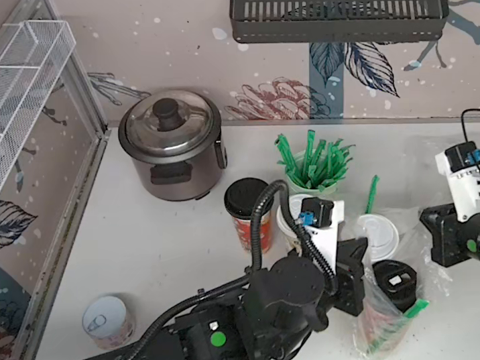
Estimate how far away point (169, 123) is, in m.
0.973
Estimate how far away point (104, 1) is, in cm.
102.4
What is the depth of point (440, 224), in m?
0.587
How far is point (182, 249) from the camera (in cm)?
101.2
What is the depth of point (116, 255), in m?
1.011
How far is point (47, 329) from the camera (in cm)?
90.8
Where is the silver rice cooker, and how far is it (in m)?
(174, 147), 0.939 m
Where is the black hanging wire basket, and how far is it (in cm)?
(347, 5), 108.1 cm
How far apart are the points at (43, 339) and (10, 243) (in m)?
0.194
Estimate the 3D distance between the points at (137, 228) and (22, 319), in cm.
27.2
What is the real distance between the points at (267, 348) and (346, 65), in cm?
78.3
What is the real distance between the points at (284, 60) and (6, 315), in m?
0.774
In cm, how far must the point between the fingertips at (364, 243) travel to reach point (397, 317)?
10.9
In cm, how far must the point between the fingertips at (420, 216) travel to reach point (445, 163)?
11.7
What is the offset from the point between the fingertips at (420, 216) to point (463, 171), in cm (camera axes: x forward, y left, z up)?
-11.6, -2.4, 6.5
